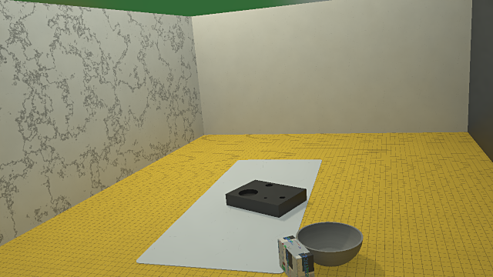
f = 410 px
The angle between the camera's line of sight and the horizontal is 13 degrees.
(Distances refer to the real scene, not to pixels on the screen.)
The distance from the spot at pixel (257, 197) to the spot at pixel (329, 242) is 25 cm.
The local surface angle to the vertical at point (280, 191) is 90 degrees.
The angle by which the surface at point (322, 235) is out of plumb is 31 degrees.
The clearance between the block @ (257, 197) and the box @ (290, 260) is 19 cm.
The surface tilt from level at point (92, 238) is 0 degrees.
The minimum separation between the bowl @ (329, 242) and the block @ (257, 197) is 15 cm.
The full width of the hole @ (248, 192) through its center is 5 cm.
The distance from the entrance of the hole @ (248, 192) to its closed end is 1 cm.
